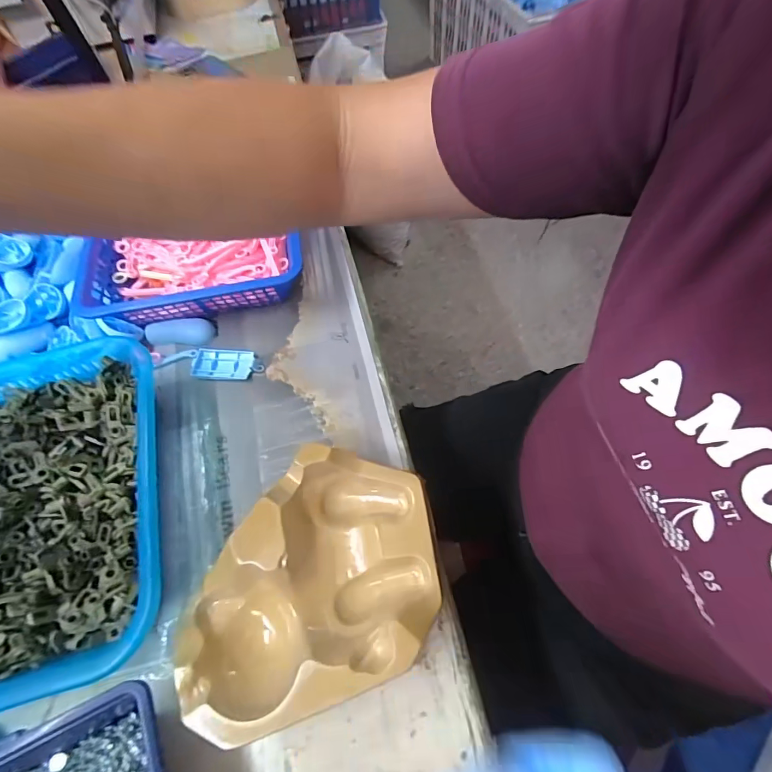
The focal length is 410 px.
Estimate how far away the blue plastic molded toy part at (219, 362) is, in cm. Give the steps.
Edges: (191, 363), (255, 367)
Real size ≈ 6.3 cm
Size in pixels = √((255 − 191)² + (367 − 363)²) = 64 px
Depth = focal length × real size ÷ size in pixels = 410 × 6.3 ÷ 64 = 40.4 cm
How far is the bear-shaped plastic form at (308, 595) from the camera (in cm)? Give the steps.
Edges: (402, 469), (231, 749)
Real size ≈ 23.4 cm
Size in pixels = √((402 − 231)² + (749 − 469)²) = 328 px
Depth = focal length × real size ÷ size in pixels = 410 × 23.4 ÷ 328 = 29.2 cm
